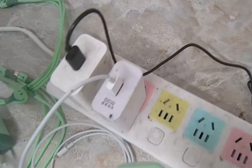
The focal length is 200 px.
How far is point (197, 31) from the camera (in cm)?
27.8
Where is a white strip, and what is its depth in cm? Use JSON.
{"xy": [209, 163], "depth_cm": 20.8}
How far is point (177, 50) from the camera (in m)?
0.274
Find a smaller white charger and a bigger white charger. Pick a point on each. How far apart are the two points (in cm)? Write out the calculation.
Smaller white charger: pixel (118, 97), depth ~ 17.8 cm
Bigger white charger: pixel (92, 49), depth ~ 18.8 cm
Offset across the image ~ 5.0 cm
Depth offset = 18.8 - 17.8 = 1.0 cm
Total distance = sqrt(offset across the image**2 + depth offset**2) = sqrt(5.0**2 + 1.0**2) = 5.1 cm
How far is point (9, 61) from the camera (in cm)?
29.3
